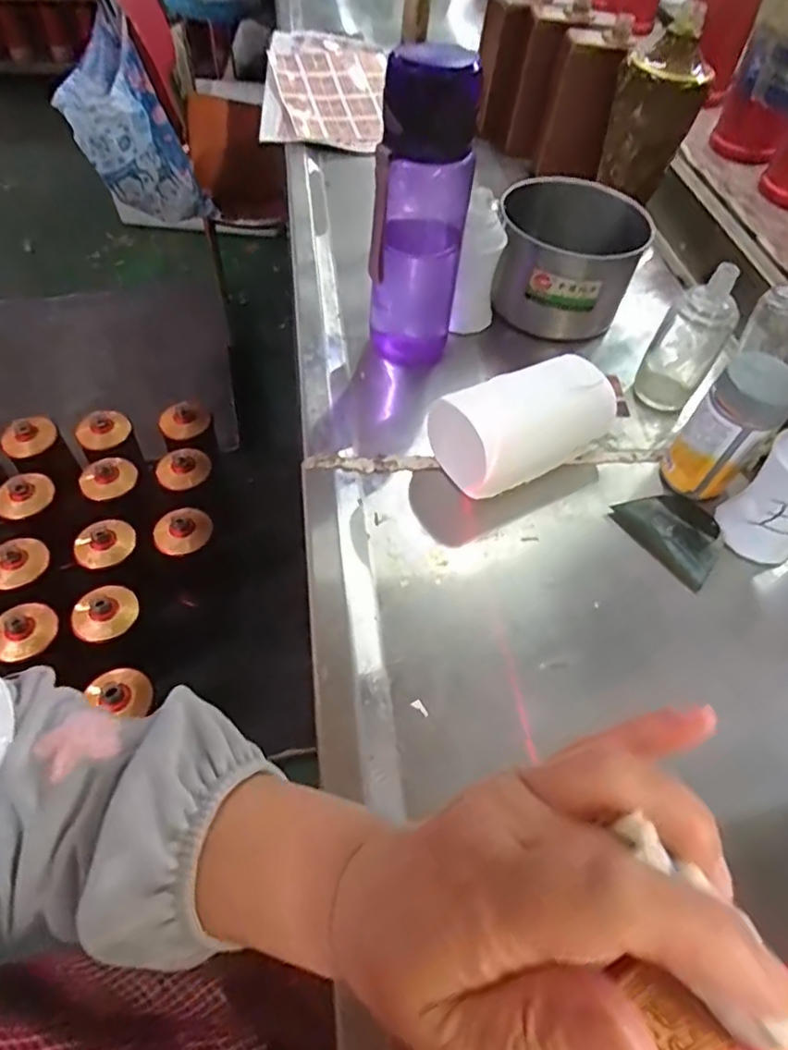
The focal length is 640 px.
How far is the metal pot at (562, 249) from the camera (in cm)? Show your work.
Endpoints: (567, 177), (567, 342)
Real size ~ 15.7 cm
Apparent size = 342 - 177 = 165 px
Distance = focal length * real size / apparent size = 640 * 15.7 / 165 = 60.9 cm
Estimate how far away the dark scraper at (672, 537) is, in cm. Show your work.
Endpoints: (611, 506), (702, 587)
Real size ~ 9.1 cm
Apparent size = sqrt((702 - 611)**2 + (587 - 506)**2) = 122 px
Distance = focal length * real size / apparent size = 640 * 9.1 / 122 = 47.7 cm
